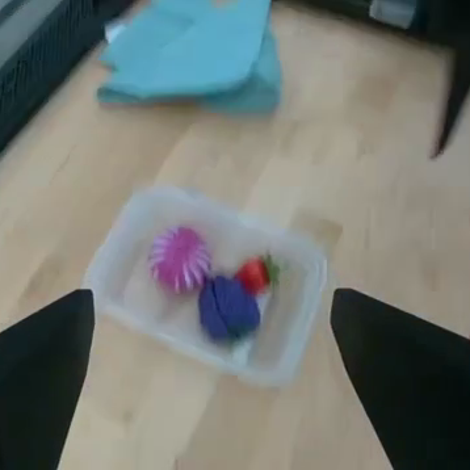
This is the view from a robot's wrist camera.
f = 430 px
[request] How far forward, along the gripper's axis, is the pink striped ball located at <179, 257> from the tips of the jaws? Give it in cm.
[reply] 22.8
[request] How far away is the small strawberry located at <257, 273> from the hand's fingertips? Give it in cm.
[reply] 25.5
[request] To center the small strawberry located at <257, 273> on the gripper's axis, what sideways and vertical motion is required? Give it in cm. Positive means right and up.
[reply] 5.6, -9.5
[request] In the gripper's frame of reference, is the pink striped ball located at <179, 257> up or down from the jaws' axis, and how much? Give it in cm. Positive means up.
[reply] -8.1
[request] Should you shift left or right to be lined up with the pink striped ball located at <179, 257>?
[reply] left
